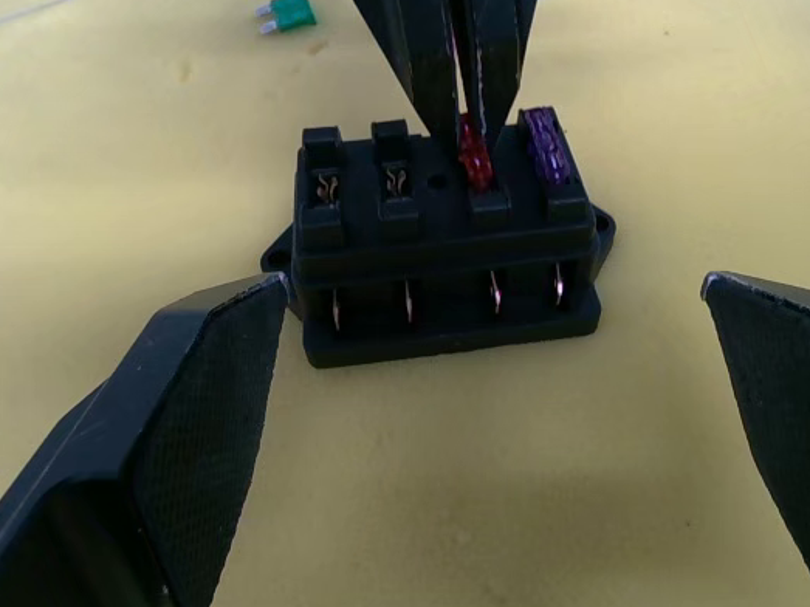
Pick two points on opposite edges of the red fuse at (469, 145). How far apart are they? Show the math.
Real size ≈ 1.5 cm
Edge pixels: (460, 118), (485, 191)
Size in pixels = √((485 − 460)² + (191 − 118)²) = 77 px
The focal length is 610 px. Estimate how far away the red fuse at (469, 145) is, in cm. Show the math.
Depth = focal length × real size ÷ size in pixels = 610 × 1.5 ÷ 77 = 11.9 cm
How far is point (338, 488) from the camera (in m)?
0.112
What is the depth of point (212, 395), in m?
0.073
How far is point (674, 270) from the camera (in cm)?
13.8
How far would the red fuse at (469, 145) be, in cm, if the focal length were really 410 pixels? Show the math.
Depth = focal length × real size ÷ size in pixels = 410 × 1.5 ÷ 77 = 8.0 cm
